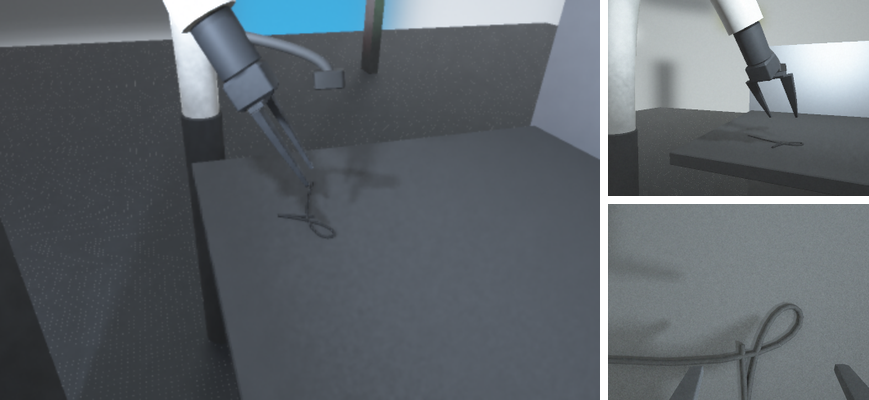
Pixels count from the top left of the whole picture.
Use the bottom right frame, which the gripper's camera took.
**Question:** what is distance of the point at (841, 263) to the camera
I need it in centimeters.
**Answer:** 20.5cm

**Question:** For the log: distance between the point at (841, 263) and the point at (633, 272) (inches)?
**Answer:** 7.1in

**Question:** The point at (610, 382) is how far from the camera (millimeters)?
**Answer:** 178mm

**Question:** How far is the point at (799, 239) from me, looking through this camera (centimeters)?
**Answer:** 20.4cm

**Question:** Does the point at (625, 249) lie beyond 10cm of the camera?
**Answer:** Yes

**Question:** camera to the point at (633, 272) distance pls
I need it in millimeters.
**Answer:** 188mm

